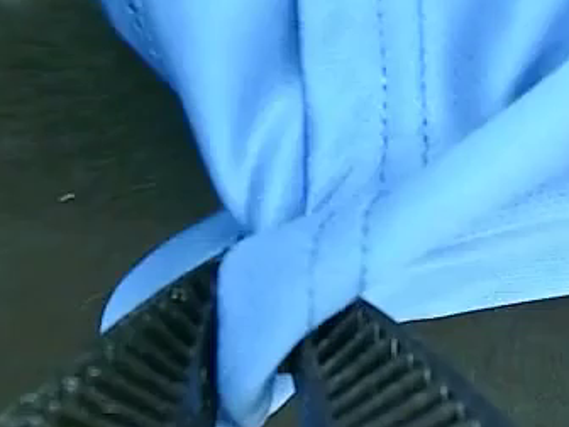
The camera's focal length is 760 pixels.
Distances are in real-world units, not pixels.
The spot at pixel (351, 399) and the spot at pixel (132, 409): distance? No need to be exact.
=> 3 centimetres
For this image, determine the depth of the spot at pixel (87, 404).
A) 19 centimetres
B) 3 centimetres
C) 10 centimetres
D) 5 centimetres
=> C
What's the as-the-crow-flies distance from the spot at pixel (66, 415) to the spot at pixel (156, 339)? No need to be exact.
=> 2 centimetres
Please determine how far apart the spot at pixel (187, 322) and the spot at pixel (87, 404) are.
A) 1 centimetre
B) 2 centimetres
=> B
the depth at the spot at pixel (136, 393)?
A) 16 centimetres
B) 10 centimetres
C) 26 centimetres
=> B
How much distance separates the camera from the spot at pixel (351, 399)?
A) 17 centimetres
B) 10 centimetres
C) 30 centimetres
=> B
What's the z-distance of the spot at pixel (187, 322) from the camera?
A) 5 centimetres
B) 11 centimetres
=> B
